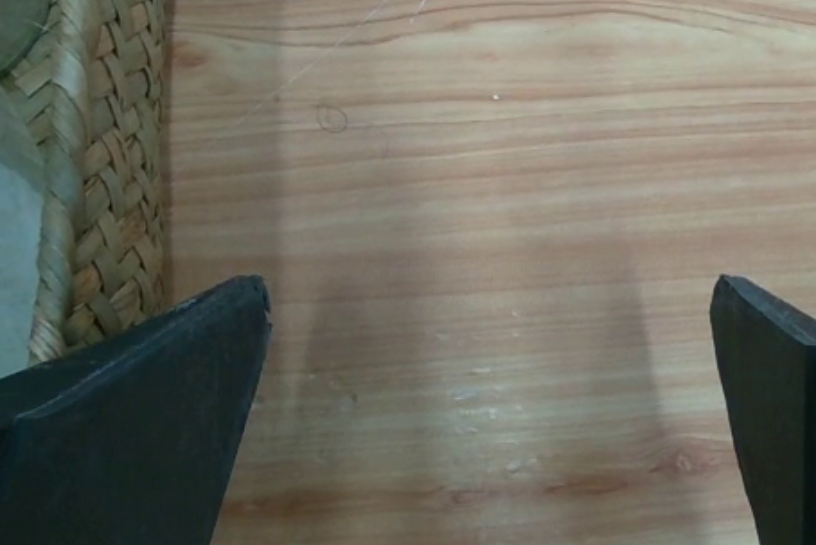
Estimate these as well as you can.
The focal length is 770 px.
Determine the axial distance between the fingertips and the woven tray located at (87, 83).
The woven tray located at (87, 83): 2.9 centimeters.
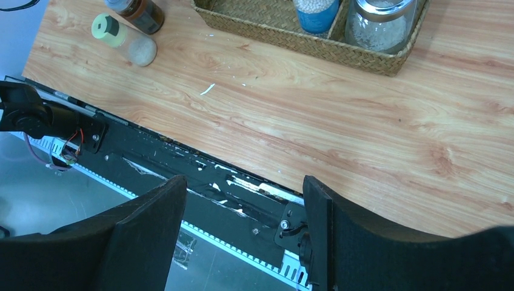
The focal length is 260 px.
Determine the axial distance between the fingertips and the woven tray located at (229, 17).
The woven tray located at (229, 17): 34.2 centimeters.
